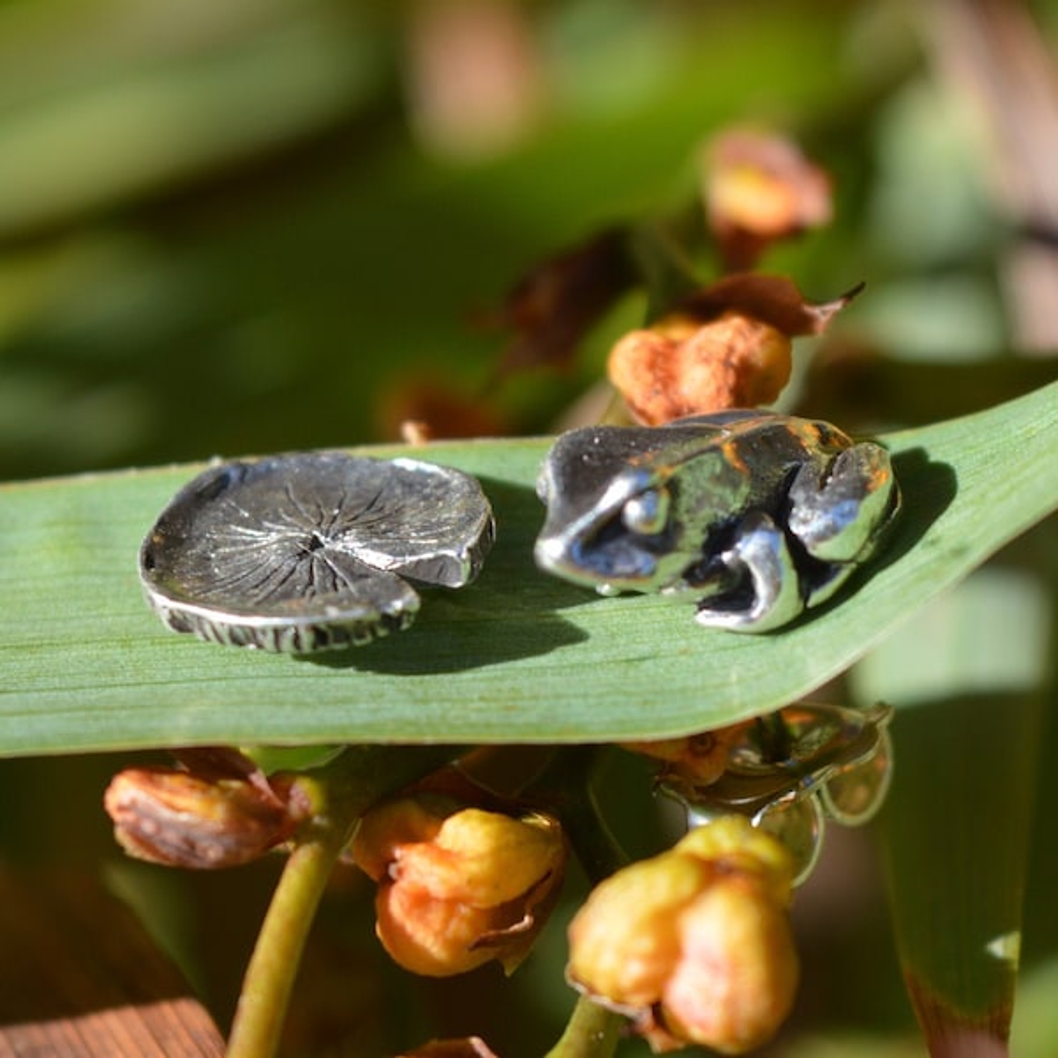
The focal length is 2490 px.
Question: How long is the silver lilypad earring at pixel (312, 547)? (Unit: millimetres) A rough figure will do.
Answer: Looks like 10 millimeters.

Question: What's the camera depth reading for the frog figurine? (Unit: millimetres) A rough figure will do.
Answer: Its depth is about 68 millimeters.

